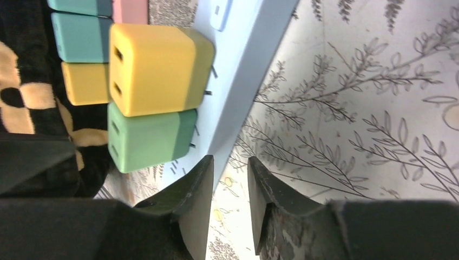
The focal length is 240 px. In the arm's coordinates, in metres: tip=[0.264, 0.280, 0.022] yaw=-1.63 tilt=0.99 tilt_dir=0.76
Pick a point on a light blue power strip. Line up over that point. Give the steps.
Light blue power strip: pixel (243, 24)
Going straight down, the gripper lands at: (249, 154)
Error right in the image: about 0.023 m (measured parallel to the ground, though from here the point appears left of the landing spot)
Error up in the image: about 0.076 m
Image right, in the arm's axes = (cos(yaw), sin(yaw)) = (cos(-1.63), sin(-1.63)) = (-0.059, -0.998)
Image up, in the arm's axes = (-sin(yaw), cos(yaw)) = (0.998, -0.059)
Move = error right * image right + error up * image up = 0.023 * (-0.059, -0.998) + 0.076 * (0.998, -0.059) = (0.074, -0.027) m
New position = tip + move = (0.264, 0.280) + (0.074, -0.027) = (0.338, 0.253) m
Length of the move = sqrt(0.074^2 + (-0.027)^2) = 0.079 m
Lined up before the move (within 0.02 m)? 0.079 >= 0.02, so no
